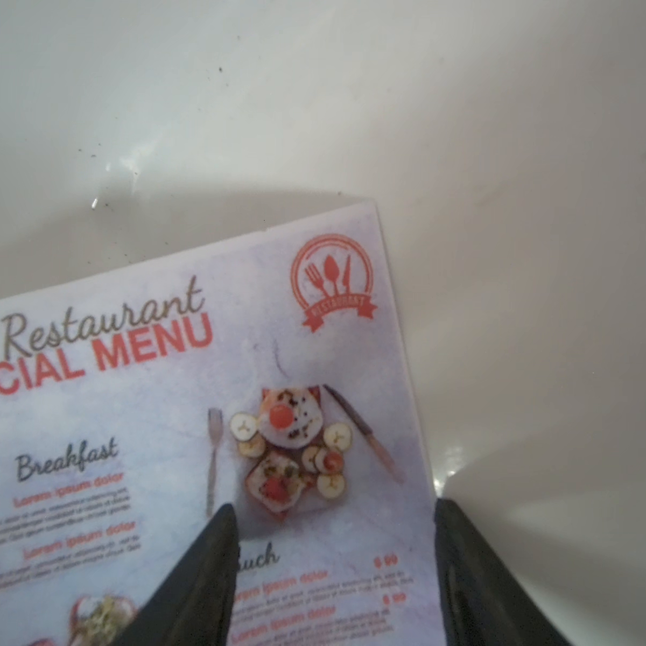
What distance is the pinkish SPECIAL MENU sheet at (x=97, y=407) from the robot's fingertips? In inches, please.
2.7 inches
